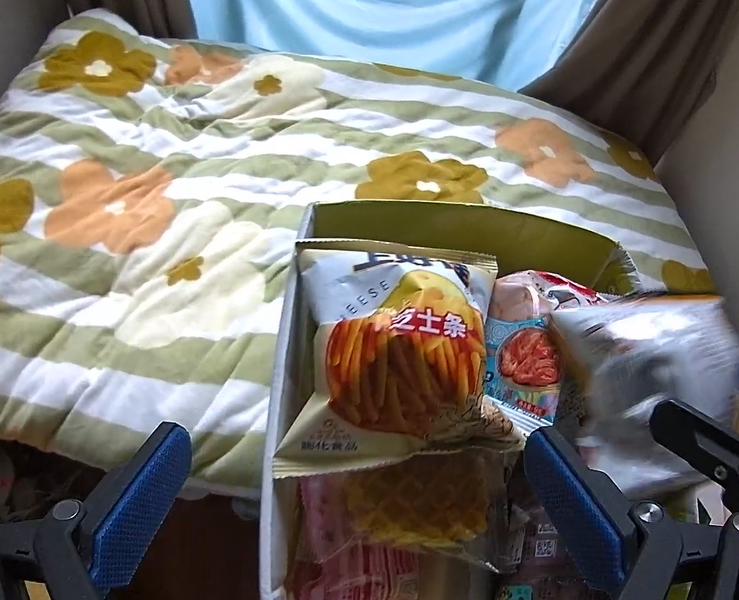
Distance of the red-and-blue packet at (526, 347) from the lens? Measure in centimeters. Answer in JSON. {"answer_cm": 19.0}
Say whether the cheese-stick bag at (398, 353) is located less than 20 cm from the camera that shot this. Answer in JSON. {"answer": true}
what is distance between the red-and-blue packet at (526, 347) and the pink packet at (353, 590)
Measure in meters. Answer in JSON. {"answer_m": 0.158}
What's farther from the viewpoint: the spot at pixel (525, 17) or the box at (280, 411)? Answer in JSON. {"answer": "spot at pixel (525, 17)"}
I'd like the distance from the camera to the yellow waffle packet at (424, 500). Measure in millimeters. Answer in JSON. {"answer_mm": 175}
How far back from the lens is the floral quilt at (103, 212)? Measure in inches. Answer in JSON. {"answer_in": 21.5}
